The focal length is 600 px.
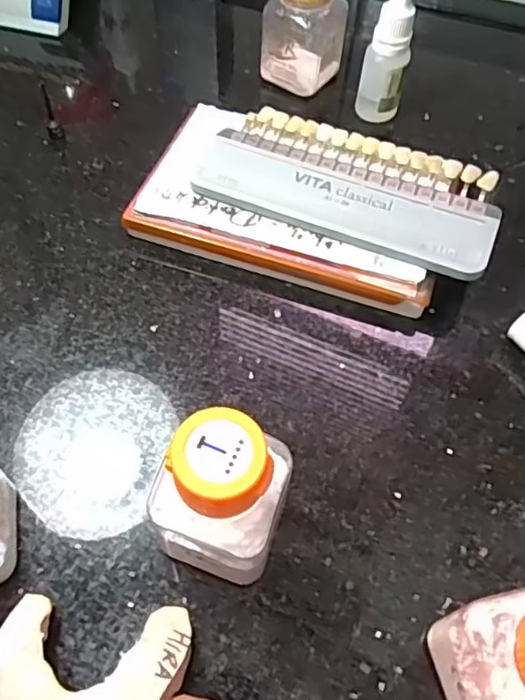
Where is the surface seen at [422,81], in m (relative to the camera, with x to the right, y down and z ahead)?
(0.102, -0.173, 0.388)

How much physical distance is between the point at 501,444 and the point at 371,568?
3.06 inches

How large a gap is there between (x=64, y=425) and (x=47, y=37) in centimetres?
30.5

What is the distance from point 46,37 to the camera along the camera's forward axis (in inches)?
16.14

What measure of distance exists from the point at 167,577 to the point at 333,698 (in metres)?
0.069

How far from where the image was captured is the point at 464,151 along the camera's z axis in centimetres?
35.8

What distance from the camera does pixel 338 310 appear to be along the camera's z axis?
294mm

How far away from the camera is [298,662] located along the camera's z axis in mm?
215

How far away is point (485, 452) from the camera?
259 millimetres

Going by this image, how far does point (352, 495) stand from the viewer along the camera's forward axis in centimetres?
24.6

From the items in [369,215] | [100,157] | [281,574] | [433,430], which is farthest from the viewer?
[100,157]

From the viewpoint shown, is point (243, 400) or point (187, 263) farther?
point (187, 263)

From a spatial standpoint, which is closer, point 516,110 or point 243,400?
point 243,400

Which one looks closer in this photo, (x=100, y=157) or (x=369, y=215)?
(x=369, y=215)

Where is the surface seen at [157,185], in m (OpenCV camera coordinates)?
(-0.055, -0.086, 0.305)

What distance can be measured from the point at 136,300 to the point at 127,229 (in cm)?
4.4

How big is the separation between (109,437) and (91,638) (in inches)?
2.98

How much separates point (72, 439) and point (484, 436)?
0.174 metres

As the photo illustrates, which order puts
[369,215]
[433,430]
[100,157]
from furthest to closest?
[100,157] → [369,215] → [433,430]

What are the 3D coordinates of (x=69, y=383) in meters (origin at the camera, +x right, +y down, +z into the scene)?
(-0.087, 0.015, 0.266)

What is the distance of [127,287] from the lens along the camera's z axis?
0.294 meters

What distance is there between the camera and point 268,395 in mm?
268

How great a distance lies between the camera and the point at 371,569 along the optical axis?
0.762 ft
